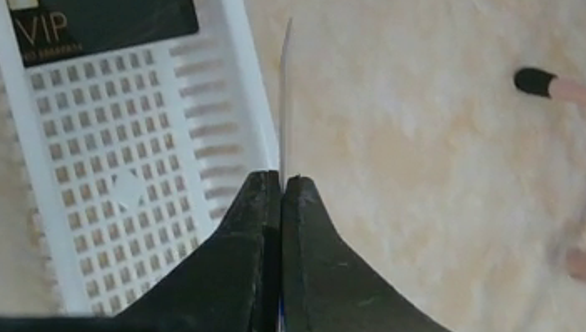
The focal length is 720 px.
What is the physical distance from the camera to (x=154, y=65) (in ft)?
1.04

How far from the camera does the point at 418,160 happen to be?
1.442 feet

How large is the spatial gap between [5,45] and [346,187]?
0.687ft

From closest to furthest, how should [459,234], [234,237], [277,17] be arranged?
[234,237], [277,17], [459,234]

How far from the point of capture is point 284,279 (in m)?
0.09

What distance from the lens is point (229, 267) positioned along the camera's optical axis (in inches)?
3.74

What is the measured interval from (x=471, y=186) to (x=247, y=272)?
0.40 meters

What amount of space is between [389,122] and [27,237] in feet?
0.72

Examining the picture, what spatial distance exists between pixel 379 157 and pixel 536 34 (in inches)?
7.93

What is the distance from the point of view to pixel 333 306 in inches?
3.22

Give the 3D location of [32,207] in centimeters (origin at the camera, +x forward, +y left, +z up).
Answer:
(28.1, 10.2, -1.6)

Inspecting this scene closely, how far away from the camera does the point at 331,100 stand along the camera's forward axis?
1.291ft

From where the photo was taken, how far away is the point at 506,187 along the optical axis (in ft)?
1.64

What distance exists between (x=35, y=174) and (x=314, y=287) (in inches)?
7.04

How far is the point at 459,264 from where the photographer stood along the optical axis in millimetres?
462

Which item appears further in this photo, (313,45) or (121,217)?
(313,45)

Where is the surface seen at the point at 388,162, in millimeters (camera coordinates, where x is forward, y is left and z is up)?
(421, -55, 3)

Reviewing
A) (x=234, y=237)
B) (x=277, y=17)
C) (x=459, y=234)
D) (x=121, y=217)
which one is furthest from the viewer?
(x=459, y=234)

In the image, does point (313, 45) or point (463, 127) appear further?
point (463, 127)

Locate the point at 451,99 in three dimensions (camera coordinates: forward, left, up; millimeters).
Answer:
(464, -102, 43)

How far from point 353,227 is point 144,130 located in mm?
140

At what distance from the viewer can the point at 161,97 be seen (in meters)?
0.32

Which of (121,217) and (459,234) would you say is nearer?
(121,217)
